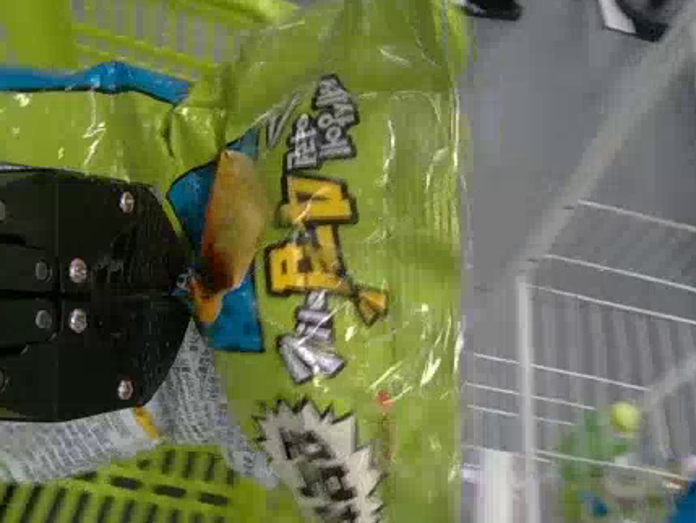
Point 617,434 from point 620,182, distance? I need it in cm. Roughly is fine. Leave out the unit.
130
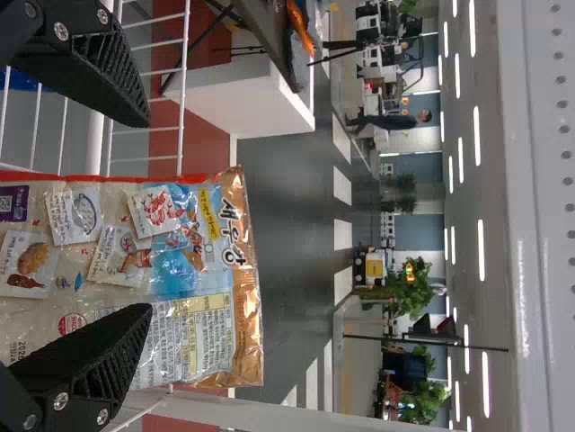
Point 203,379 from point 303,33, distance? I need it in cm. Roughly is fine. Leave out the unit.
148
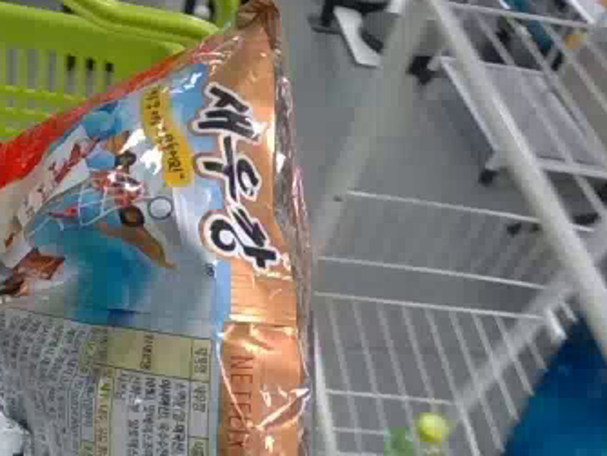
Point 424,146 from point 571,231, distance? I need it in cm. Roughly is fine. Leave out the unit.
201
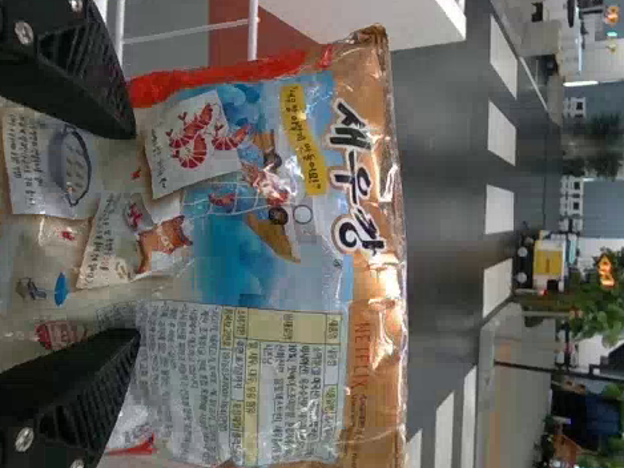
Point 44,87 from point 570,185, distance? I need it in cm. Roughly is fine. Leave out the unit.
771
